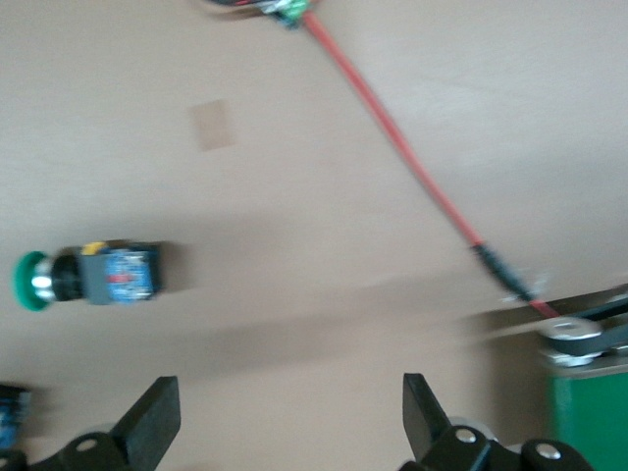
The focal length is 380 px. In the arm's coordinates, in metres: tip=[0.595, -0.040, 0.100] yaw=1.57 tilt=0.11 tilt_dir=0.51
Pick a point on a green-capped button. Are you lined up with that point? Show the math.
Green-capped button: pixel (88, 277)
Going straight down, the gripper lands at: (294, 299)
Error right in the picture ≈ -0.126 m
Error up in the picture ≈ 0.029 m
Picture right, in the arm's axes = (cos(yaw), sin(yaw)) = (cos(1.57), sin(1.57)) = (0.001, 1.000)
Picture up, in the arm's axes = (-sin(yaw), cos(yaw)) = (-1.000, 0.001)
Move = error right × picture right + error up × picture up = -0.126 × (0.001, 1.000) + 0.029 × (-1.000, 0.001) = (-0.029, -0.126) m
Target = tip + move = (0.595, -0.040) + (-0.029, -0.126) = (0.566, -0.166) m
Distance to move = √((-0.029)² + (-0.126)²) = 0.129 m
Lined up (within 0.02 m)? 0.129 ≥ 0.02, so no
